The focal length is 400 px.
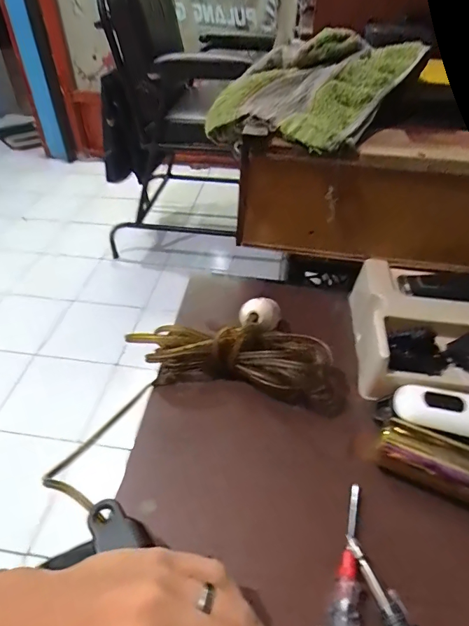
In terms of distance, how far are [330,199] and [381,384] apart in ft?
0.579

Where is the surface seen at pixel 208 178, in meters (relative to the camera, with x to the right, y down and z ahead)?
(-0.150, -0.791, 2.354)

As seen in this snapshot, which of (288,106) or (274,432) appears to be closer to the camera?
(274,432)

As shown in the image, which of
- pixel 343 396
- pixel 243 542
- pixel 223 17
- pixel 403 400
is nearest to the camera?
pixel 243 542

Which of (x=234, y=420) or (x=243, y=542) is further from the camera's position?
(x=234, y=420)

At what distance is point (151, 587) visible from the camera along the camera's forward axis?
181mm

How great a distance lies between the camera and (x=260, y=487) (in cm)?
30.9

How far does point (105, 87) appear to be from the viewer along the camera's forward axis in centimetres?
135.8

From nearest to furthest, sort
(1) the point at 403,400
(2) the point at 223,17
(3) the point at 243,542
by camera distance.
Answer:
(3) the point at 243,542, (1) the point at 403,400, (2) the point at 223,17

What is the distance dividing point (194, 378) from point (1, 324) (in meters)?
1.785

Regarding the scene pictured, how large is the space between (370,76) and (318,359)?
0.954 ft

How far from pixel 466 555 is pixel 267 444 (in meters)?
0.152

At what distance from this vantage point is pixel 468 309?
0.370m

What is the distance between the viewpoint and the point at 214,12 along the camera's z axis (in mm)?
2293

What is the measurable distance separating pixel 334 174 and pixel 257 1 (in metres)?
2.527

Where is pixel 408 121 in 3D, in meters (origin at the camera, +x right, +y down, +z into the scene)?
(0.178, -0.196, 0.410)

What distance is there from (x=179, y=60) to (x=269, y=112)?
1.201 metres

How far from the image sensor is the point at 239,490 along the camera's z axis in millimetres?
306

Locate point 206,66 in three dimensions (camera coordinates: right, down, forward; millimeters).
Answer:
(-110, -981, 1599)

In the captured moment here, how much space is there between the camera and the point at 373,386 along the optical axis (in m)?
0.342

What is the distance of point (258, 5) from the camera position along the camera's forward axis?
2298 mm

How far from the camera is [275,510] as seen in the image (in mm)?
297

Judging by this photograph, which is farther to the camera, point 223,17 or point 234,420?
point 223,17
